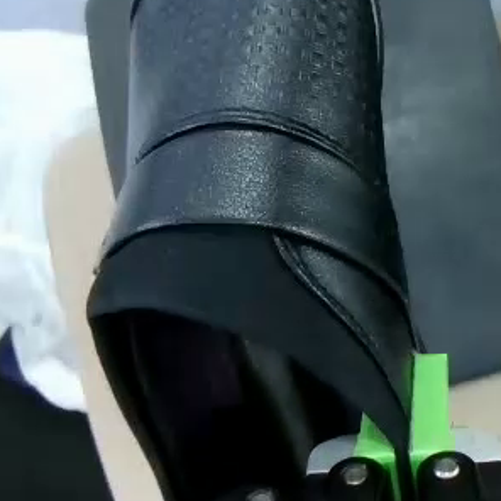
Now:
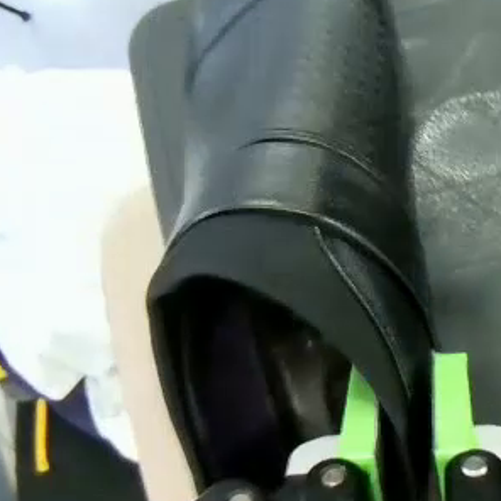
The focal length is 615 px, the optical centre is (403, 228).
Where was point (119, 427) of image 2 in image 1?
[45, 372]
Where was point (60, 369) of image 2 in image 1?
out of view
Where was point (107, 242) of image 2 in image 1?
[49, 183]
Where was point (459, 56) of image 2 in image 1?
hidden
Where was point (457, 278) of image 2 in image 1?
hidden
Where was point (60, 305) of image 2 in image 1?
out of view
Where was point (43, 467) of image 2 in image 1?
out of view
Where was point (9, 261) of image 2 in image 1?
out of view
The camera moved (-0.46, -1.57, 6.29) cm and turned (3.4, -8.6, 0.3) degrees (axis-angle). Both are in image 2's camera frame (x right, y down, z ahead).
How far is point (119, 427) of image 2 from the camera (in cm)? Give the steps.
Same point in image 1: (45, 372)
Lens distortion: too large to triangulate
Depth ≈ 73.2 cm
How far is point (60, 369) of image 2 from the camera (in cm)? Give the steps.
Same point in image 1: out of view, so can't triangulate
Depth ≈ 66.9 cm
